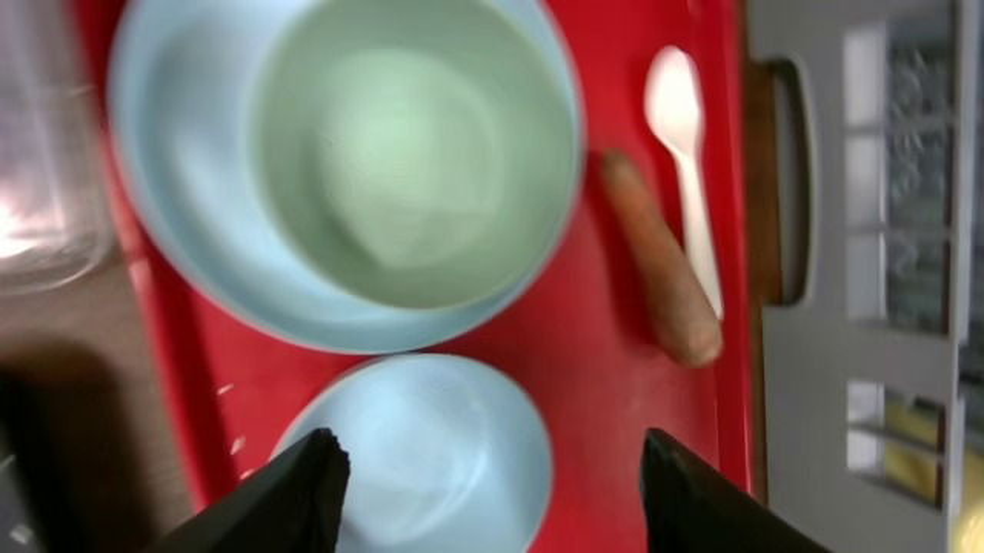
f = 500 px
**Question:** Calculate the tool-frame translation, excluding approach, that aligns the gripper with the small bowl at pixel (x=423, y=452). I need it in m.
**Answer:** 0.036 left, 0.112 down

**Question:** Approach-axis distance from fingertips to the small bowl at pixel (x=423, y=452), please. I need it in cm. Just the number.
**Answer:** 11.1

